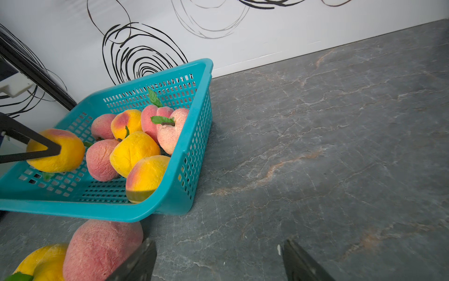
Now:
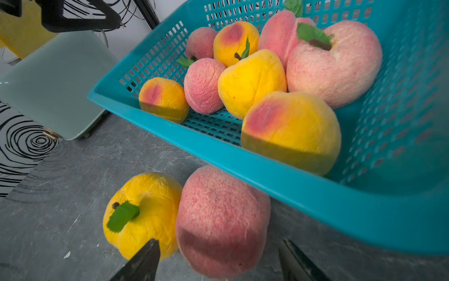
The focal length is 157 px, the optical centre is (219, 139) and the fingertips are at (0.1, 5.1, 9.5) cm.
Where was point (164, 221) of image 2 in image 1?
[57, 271]
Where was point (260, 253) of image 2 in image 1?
[121, 262]
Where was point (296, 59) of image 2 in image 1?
[159, 134]
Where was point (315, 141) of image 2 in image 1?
[155, 182]
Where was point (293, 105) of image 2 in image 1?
[143, 166]
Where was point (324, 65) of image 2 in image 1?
[170, 135]
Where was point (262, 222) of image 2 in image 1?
[120, 243]
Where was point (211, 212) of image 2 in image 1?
[82, 247]
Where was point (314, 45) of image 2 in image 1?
[165, 124]
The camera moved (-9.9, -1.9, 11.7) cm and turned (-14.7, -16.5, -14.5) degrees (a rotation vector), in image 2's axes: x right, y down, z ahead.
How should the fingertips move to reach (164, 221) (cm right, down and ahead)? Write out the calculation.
In image 1: (57, 271)
Lens distortion: small, but non-square pixels can throw off triangulation
Depth by eye ≈ 13.1 cm
Right of the camera ≈ -4.6 cm
Down from the camera ≈ 6.3 cm
From the fingertips = (right, down, depth) - fingertips = (-4.6, 6.3, 13.1) - (0.1, 5.1, 9.5) = (-4.7, 1.2, 3.6) cm
If I closed now, would that point be between the fingertips? no
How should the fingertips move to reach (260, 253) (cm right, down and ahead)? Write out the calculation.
In image 1: (121, 262)
Lens distortion: small
With the camera's turn undone = (121, 262) rotated by (14.7, 16.5, 14.5) degrees = (167, 181)
Shift in x = 167 - 260 = -93 px
Pixels from centre = 167 - 219 = -52 px
Depth = (focal length × move right - pixels from centre × move ahead) / shift = (157 × (-9.9) - (-52) × 11.7) / (-93) = (-1554.3 - (-608.4)) / (-93) = -945.9 / (-93) = 10.2 cm
Right of the camera ≈ 2.6 cm
Down from the camera ≈ 6.9 cm
From the fingertips = (right, down, depth) - fingertips = (2.6, 6.9, 10.2) - (0.1, 5.1, 9.5) = (2.5, 1.8, 0.7) cm
If I closed now, would that point be between the fingertips? no
